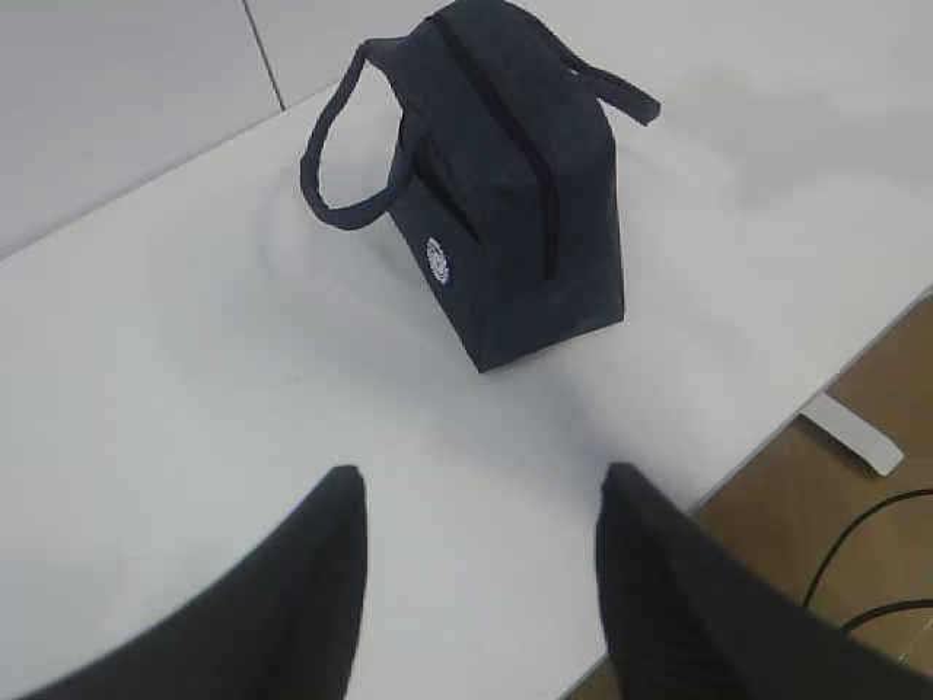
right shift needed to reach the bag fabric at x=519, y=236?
Yes
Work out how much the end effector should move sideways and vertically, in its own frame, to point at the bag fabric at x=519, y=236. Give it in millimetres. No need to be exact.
Right 28 mm, down 34 mm
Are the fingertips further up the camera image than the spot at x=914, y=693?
Yes
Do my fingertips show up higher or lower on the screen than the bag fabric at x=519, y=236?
Lower
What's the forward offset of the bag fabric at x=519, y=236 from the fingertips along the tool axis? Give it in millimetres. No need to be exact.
331 mm
